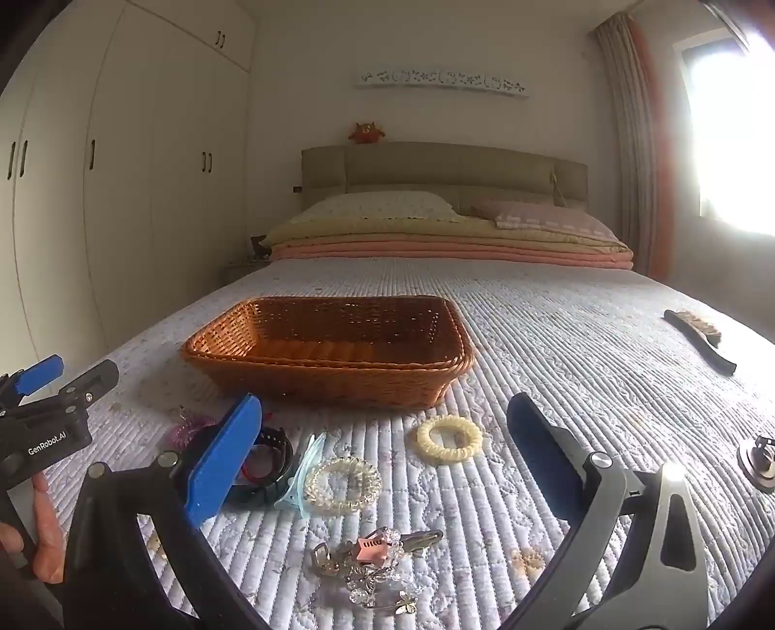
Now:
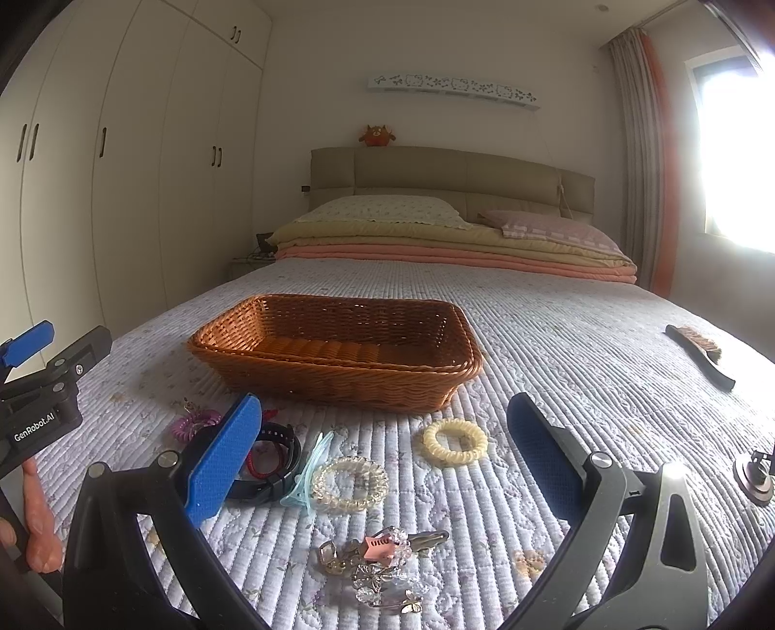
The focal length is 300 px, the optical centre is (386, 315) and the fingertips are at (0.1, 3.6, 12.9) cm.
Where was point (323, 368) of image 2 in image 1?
[314, 370]
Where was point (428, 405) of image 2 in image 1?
[421, 402]
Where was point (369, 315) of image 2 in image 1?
[361, 314]
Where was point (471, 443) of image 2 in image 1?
[466, 439]
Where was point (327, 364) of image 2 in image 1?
[317, 366]
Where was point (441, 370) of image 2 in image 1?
[430, 367]
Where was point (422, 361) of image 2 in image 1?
[413, 358]
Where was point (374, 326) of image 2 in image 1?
[366, 324]
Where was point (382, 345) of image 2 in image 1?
[375, 343]
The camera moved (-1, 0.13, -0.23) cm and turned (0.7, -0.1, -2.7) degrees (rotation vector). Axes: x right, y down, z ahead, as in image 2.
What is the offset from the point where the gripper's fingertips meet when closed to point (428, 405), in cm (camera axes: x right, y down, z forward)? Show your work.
In image 1: (421, 402)
Lens distortion: small
Corrected for the turn = (421, 402) rotated by (-0.7, 0.1, 2.7) degrees = (417, 408)
Shift in x = 417 - 428 = -11 px
Pixels from centre = 417 - 386 = 31 px
Depth = (focal length * move right - pixels from centre * move ahead) / shift = (300 * (-1) - 31 * (-0.23)) / (-11) = (-300 - (-7.13)) / (-11) = -292.87 / (-11) = 26.6 cm
Right of the camera ~ 3.9 cm
Down from the camera ~ 8.3 cm
Offset = (right, down, depth) - fingertips = (3.9, 8.3, 26.6) - (0.1, 3.6, 12.9) = (3.8, 4.7, 13.7) cm
Between the fingers? no
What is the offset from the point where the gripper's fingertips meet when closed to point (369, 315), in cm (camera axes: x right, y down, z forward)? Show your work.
In image 1: (361, 314)
Lens distortion: small
Corrected for the turn = (361, 314) rotated by (-0.7, 0.1, 2.7) degrees = (362, 316)
Shift in x = 362 - 369 = -7 px, too small to triangulate
Depth ~ 39.3 cm
Right of the camera = (x - centre x) * depth / focal length = (369 - 386) * 39.3 / 300 = -2.2 cm
Down from the camera = (y - centre y) * depth / focal length = (315 - 315) * 39.3 / 300 = 0.0 cm
Offset = (right, down, depth) - fingertips = (-2.2, 0.0, 39.3) - (0.1, 3.6, 12.9) = (-2.3, -3.6, 26.4) cm
Between the fingers? no
